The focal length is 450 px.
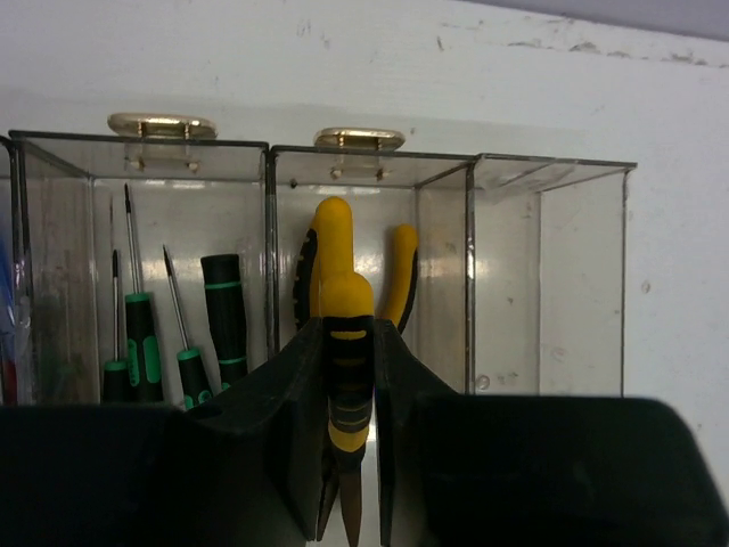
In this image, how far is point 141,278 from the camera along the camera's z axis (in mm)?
201

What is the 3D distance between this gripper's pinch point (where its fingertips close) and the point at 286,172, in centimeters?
8.1

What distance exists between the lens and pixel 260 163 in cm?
17.6

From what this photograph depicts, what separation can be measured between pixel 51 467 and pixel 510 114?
260mm

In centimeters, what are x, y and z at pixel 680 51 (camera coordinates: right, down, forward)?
(19.7, -14.3, 27.6)

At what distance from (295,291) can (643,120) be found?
0.775 feet

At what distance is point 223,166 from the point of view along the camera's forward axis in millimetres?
185

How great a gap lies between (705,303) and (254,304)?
284 millimetres

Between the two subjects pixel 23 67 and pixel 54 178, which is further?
pixel 23 67

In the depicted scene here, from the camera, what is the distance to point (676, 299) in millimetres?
280

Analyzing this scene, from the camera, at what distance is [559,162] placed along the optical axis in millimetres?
187

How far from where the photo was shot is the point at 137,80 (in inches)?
7.81

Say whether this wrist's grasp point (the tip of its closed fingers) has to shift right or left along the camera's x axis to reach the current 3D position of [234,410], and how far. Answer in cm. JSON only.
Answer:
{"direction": "left", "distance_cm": 1.8}

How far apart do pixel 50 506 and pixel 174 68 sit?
21.1cm

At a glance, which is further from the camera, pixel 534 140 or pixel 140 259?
pixel 534 140

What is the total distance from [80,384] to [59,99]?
4.89 inches

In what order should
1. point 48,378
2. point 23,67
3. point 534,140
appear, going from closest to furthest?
point 48,378, point 23,67, point 534,140

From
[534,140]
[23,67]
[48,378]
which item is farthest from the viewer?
[534,140]

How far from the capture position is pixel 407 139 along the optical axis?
0.232 metres

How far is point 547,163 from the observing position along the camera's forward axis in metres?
0.186

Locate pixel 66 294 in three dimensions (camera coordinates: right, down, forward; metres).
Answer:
(-0.125, 0.006, 0.182)

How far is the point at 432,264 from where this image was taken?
0.741ft

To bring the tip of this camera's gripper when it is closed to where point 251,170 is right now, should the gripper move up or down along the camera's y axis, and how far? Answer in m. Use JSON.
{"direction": "up", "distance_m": 0.063}

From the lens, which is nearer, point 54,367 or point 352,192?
point 54,367

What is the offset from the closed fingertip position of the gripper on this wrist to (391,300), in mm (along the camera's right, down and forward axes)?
(18, -6, 77)

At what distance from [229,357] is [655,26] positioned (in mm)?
313

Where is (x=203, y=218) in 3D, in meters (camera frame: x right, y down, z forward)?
(-0.077, -0.029, 0.207)
